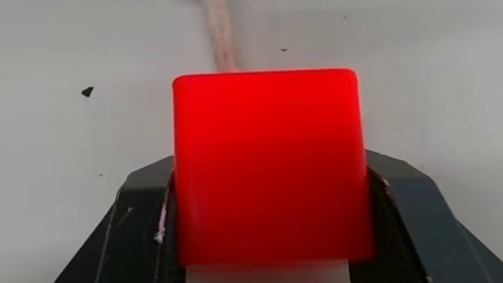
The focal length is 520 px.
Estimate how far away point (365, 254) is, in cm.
7.4
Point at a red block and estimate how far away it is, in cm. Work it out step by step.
Position in the image: (271, 163)
Endpoints: (266, 70), (277, 265)
Size in pixels = √((277 − 266)² + (265 − 70)²) = 195 px
True size ≈ 2.9 cm
Distance from the camera = focal length × true size ÷ size in pixels = 520 × 2.9 ÷ 195 = 7.7 cm
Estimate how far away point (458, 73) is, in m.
0.109
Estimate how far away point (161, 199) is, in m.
0.073
